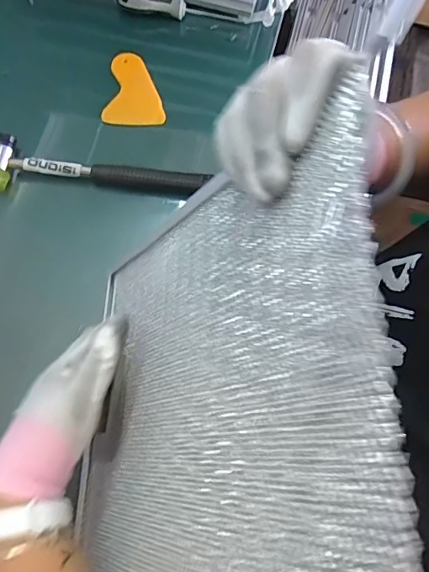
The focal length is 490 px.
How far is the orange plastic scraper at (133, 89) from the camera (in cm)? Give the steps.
Edge pixels: (133, 52), (133, 126)
Physical size ≈ 8.7 cm
Size in the image = 126 - 52 = 74 px
Depth = focal length * physical size / size in the image = 490 * 8.7 / 74 = 57.6 cm
